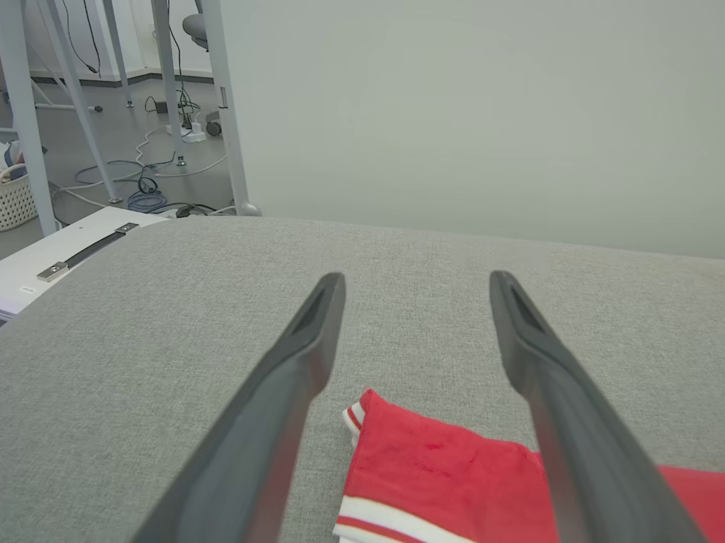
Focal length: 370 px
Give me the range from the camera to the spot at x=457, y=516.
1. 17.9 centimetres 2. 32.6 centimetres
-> 1
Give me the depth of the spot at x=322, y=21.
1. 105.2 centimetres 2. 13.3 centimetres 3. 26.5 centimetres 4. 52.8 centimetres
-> 4
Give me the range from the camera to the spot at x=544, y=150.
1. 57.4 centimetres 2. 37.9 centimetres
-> 1
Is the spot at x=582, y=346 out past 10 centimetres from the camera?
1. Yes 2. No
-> 1
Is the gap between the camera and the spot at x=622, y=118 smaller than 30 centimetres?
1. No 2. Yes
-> 1
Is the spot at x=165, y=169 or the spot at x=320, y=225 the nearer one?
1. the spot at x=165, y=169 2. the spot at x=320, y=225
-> 2
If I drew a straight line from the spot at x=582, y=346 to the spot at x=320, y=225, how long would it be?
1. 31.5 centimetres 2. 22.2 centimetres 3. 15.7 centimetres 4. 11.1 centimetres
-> 1
